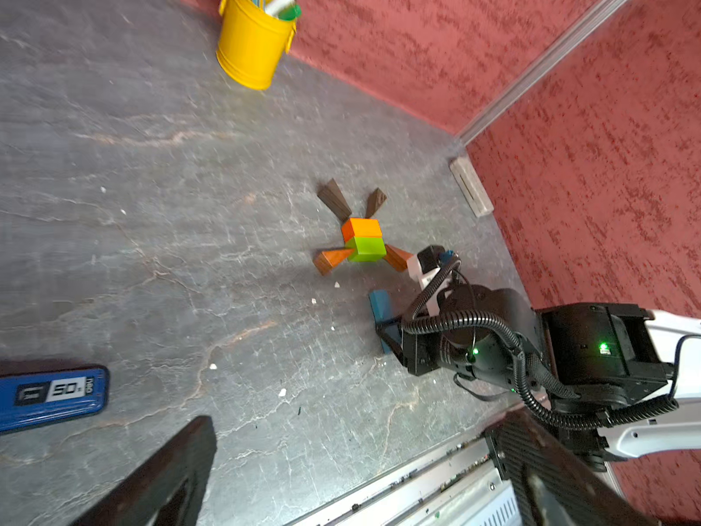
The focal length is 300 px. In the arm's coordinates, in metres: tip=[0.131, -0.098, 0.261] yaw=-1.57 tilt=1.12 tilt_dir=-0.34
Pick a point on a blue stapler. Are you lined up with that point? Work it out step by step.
Blue stapler: at (23, 400)
Going straight down, the gripper lands at: (205, 443)
Gap right in the picture ~ -0.126 m
Gap up in the picture ~ 0.021 m
Picture right, in the arm's axes = (cos(yaw), sin(yaw)) = (cos(-1.57), sin(-1.57)) = (0.001, -1.000)
Picture up, in the arm's axes = (-sin(yaw), cos(yaw)) = (1.000, 0.001)
Move = gap right * picture right + gap up * picture up = -0.126 * (0.001, -1.000) + 0.021 * (1.000, 0.001) = (0.021, 0.126) m
New position = tip + move = (0.131, -0.098) + (0.021, 0.126) = (0.152, 0.028) m
Distance to move = sqrt(0.021**2 + 0.126**2) = 0.128 m
Lined up (within 0.02 m)? 0.128 >= 0.02, so no
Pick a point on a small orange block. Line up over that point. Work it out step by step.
Small orange block: at (362, 227)
Going straight down, the gripper lands at: (205, 443)
Gap right in the picture ~ 0.162 m
Gap up in the picture ~ 0.283 m
Picture right, in the arm's axes = (cos(yaw), sin(yaw)) = (cos(-1.57), sin(-1.57)) = (0.001, -1.000)
Picture up, in the arm's axes = (-sin(yaw), cos(yaw)) = (1.000, 0.001)
Move = gap right * picture right + gap up * picture up = 0.162 * (0.001, -1.000) + 0.283 * (1.000, 0.001) = (0.283, -0.162) m
New position = tip + move = (0.131, -0.098) + (0.283, -0.162) = (0.414, -0.260) m
Distance to move = sqrt(0.283**2 + (-0.162)**2) = 0.326 m
Lined up before the move (within 0.02 m)? 0.326 >= 0.02, so no
